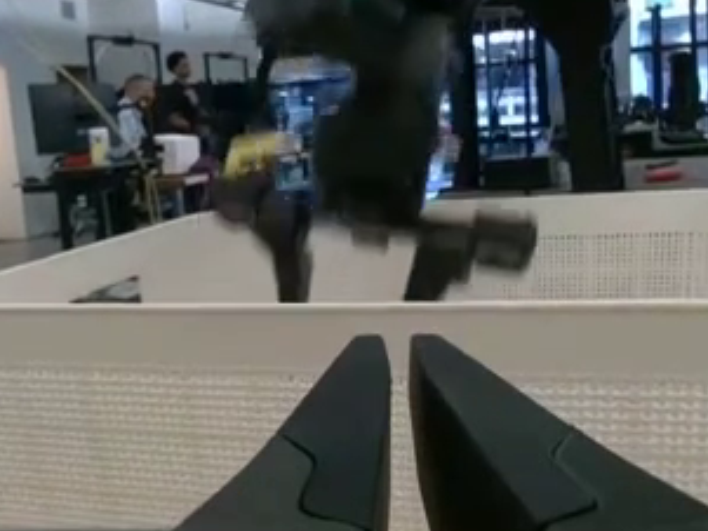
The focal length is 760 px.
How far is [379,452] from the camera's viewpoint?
0.07m

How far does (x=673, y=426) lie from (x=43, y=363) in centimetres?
22.0

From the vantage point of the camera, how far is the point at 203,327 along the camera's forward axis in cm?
26.5

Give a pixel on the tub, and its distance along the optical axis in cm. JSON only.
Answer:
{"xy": [149, 381], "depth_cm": 27.8}

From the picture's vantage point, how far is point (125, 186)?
4.19 meters

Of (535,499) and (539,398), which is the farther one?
(539,398)

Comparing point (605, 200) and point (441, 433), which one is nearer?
point (441, 433)

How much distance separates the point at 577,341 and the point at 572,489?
0.583ft

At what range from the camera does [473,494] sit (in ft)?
0.25

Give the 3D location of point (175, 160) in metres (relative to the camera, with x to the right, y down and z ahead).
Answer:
(-1.002, -0.586, 4.190)

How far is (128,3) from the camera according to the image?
17.470 feet

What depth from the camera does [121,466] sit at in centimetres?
29.1

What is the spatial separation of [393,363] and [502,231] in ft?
0.57

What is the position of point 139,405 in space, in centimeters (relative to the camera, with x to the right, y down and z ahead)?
(-7.9, 5.2, 28.1)

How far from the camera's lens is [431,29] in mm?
426

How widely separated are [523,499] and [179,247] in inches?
18.92

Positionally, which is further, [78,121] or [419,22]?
[78,121]

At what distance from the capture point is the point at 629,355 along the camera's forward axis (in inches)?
9.18
